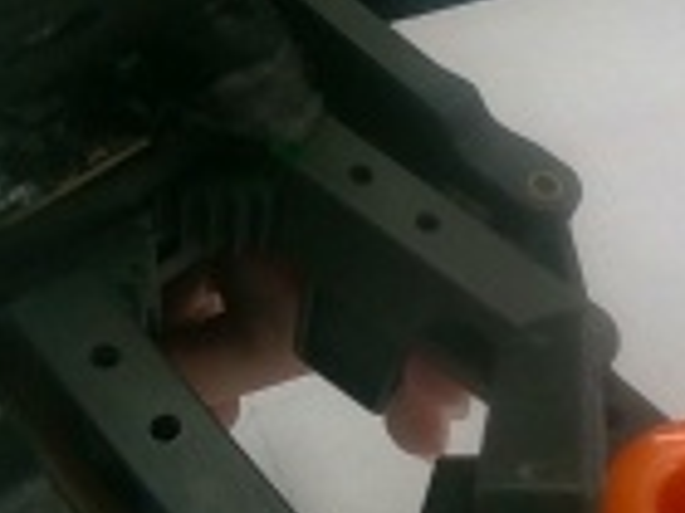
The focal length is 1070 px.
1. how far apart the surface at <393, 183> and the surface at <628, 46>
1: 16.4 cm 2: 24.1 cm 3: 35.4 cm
3
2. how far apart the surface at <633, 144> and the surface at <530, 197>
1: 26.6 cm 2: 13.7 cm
1
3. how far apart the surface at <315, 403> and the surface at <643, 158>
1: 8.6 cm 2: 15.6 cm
2
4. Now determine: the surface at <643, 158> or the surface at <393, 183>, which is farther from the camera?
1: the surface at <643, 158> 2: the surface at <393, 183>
1
